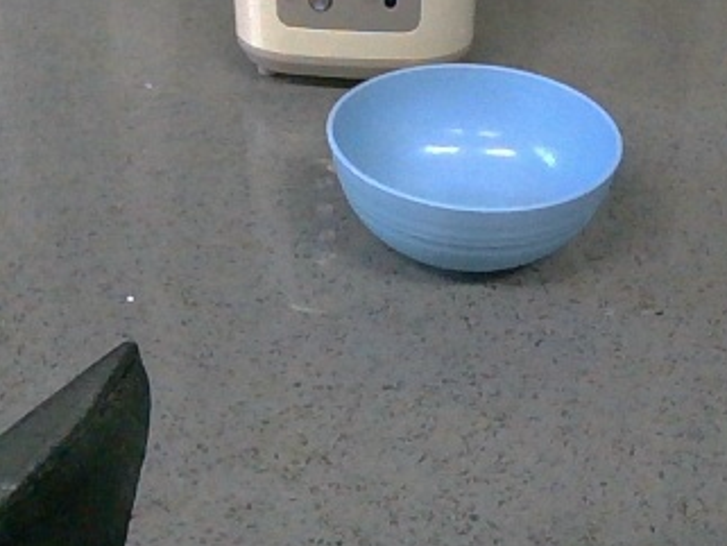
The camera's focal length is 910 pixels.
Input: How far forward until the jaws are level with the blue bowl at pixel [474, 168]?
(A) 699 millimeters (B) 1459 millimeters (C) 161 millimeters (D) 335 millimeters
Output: D
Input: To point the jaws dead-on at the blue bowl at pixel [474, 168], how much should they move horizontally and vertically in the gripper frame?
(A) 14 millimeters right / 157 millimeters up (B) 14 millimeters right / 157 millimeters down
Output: B
